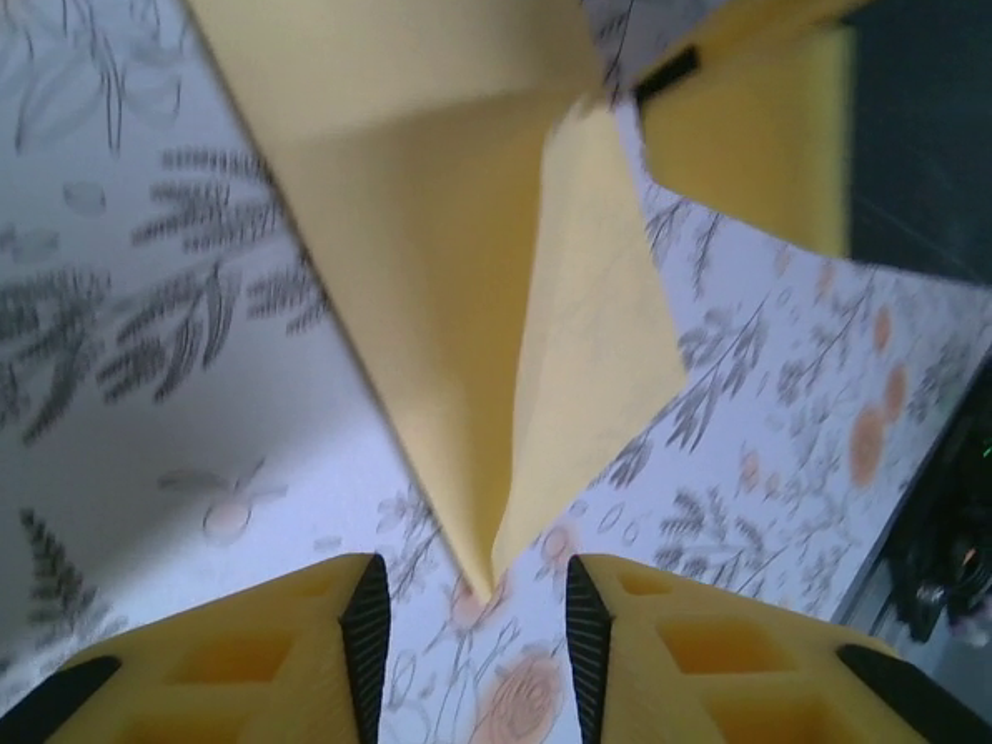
The sideways and vertical offset from the gripper's axis to the paper at (426, 245) is 1.0cm left and 3.0cm up.
The fingertips would come level with the paper at (426, 245) after a forward move of 6.5cm.
